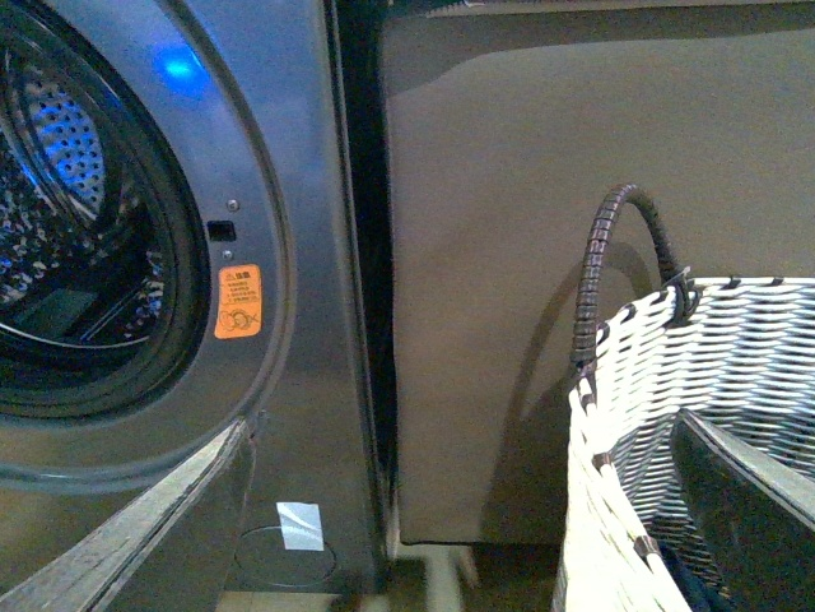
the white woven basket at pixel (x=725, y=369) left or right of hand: right
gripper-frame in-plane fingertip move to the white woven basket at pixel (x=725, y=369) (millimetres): 236 to the right, 163 down
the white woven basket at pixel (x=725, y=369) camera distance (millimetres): 389
